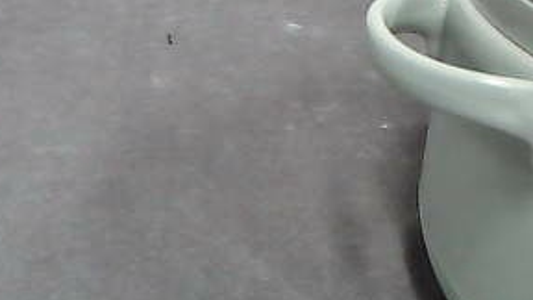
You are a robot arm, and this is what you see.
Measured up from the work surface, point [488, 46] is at 116 mm.
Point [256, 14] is 0 mm above the work surface.
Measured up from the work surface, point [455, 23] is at 114 mm.
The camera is 212 mm above the work surface.
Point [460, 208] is 61 mm above the work surface.
